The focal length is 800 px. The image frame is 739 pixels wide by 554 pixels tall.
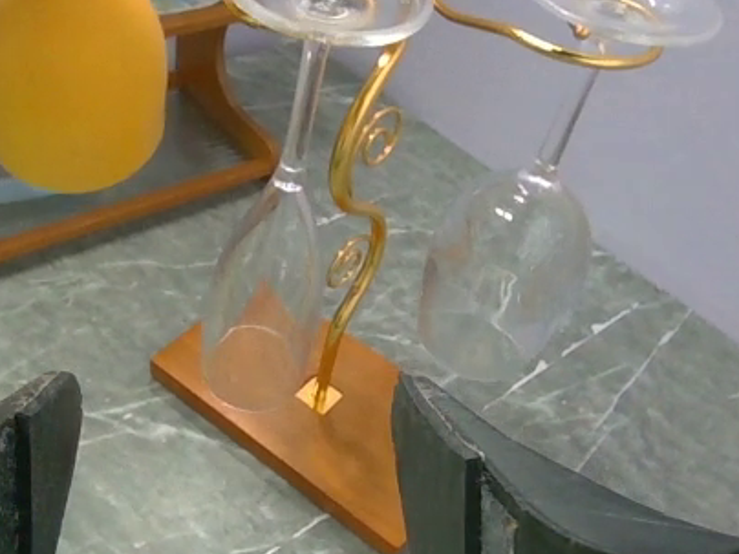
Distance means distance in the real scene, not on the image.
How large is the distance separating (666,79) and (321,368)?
36.9cm

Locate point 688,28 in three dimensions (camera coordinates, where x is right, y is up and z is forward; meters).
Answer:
(0.103, 0.081, 0.276)

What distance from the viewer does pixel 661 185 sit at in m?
0.707

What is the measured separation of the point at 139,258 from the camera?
0.639 m

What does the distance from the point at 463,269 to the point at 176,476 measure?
25.7 centimetres

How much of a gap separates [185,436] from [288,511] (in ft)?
0.285

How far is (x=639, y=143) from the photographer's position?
70.8 cm

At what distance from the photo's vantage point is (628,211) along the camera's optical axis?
2.422ft

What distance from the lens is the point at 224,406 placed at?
528mm

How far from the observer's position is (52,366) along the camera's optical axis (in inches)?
21.51

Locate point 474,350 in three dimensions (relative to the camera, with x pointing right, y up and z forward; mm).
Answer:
(47, -34, 376)

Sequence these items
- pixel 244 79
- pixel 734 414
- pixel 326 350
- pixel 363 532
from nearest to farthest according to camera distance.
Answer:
pixel 363 532
pixel 326 350
pixel 734 414
pixel 244 79

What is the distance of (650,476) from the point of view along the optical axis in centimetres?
58.1

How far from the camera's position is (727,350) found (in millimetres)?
690

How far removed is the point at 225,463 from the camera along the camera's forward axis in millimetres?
519

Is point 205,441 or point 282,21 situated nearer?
point 282,21

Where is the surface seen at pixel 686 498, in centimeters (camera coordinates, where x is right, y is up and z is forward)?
(21.6, -15.3, 57.3)

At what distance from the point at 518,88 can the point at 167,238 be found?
36.1 centimetres

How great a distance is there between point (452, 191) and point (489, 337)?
0.432 metres

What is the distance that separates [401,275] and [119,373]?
0.254 metres

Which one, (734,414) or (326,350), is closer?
(326,350)

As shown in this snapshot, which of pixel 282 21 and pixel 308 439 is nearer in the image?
pixel 282 21

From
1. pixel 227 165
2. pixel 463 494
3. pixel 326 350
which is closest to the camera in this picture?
pixel 463 494
